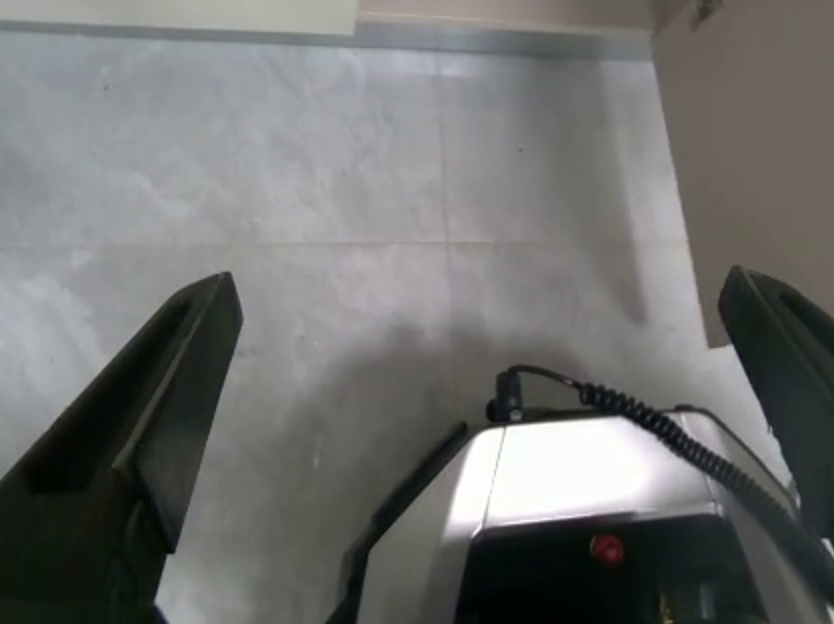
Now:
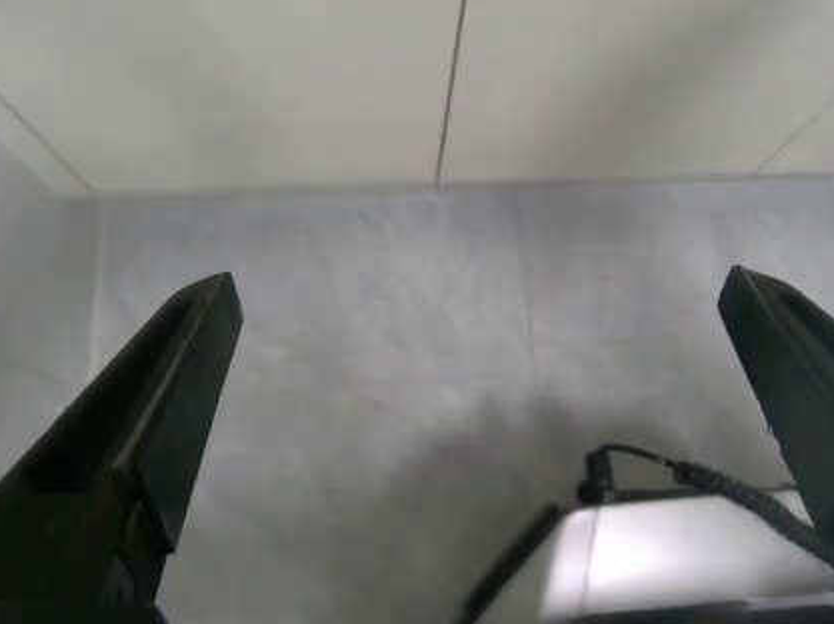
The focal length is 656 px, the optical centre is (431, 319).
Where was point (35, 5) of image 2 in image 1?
out of view
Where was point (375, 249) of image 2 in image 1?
[288, 105]
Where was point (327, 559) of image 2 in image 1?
[234, 415]
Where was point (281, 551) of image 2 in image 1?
hidden
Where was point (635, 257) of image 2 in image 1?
[552, 131]
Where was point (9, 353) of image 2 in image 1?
out of view
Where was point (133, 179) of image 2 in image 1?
out of view
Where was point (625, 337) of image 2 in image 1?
[537, 210]
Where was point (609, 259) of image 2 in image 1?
[526, 132]
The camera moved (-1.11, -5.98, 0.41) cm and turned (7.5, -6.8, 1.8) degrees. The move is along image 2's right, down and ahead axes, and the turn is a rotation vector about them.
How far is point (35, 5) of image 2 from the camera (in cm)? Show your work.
Same point in image 1: out of view, so can't triangulate
Depth ≈ 45.0 cm
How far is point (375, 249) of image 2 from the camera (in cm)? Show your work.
Same point in image 1: (288, 105)
Lens distortion: small
With the camera's turn undone = (288, 105) rotated by (-7.5, 6.8, -1.8) degrees = (366, 203)
Disparity in y = 203 − 249 = -46 px
Pixels from centre = 203 − 319 = -116 px
Depth = (focal length × move down − pixels from centre × move ahead) ÷ disparity = (656 × (-5.98) − (-116) × 0.41) ÷ (-46) = (-3922.88 − (-47.56)) ÷ (-46) = -3875.32 ÷ (-46) = 84.2 cm
